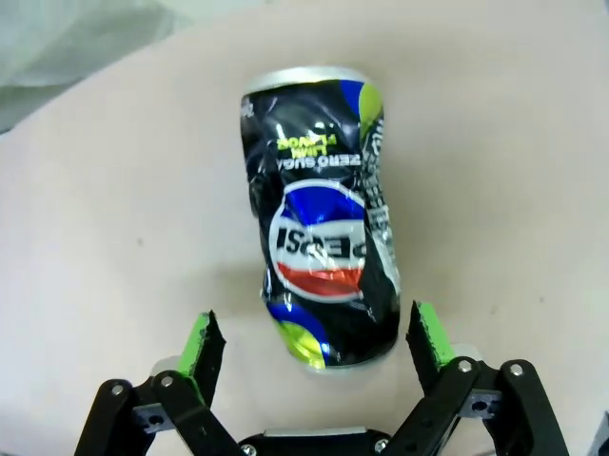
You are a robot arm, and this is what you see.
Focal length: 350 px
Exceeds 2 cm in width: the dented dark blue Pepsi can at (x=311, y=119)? yes
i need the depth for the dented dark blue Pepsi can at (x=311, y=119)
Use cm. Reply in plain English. Looking through the camera, the dented dark blue Pepsi can at (x=311, y=119) is about 10.8 cm away.
